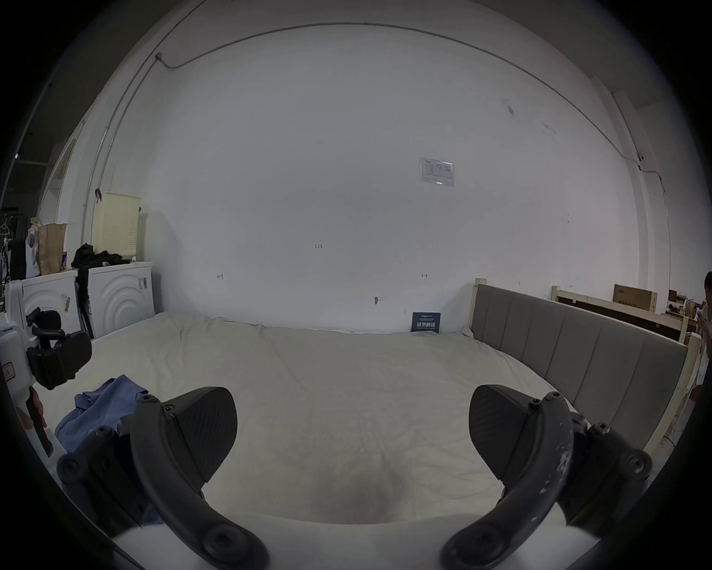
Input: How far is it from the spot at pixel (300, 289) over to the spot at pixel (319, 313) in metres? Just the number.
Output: 0.173
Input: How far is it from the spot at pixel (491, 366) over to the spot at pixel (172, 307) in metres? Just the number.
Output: 1.972
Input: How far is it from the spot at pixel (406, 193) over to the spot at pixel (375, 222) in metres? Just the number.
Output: 0.253
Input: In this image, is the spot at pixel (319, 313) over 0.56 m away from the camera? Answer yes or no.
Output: yes
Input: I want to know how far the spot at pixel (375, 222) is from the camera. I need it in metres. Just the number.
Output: 1.133
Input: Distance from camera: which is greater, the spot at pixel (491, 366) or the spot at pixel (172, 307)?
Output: spot at pixel (172, 307)
